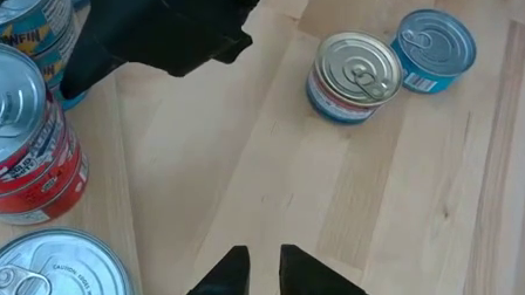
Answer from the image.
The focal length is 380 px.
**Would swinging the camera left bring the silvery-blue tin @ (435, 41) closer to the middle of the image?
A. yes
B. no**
B

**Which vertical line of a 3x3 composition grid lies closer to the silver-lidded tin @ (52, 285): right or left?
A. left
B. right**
A

